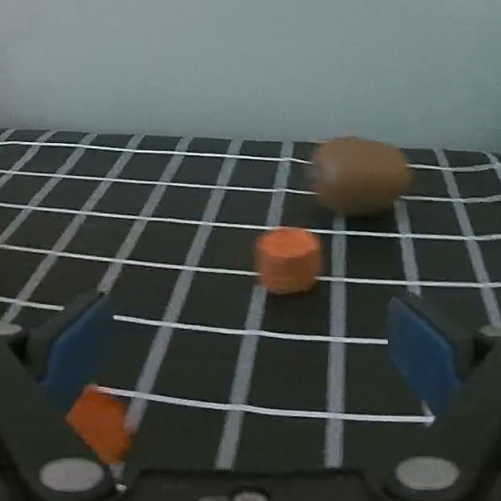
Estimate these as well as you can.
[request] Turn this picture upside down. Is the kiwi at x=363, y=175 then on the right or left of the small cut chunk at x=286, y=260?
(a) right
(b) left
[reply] b
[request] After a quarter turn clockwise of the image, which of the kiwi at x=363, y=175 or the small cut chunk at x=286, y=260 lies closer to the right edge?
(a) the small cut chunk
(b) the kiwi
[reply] b
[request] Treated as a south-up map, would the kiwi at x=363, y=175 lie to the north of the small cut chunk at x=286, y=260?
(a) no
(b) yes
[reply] a
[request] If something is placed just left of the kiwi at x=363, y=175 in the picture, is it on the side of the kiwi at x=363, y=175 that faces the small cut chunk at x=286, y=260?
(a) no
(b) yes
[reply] b
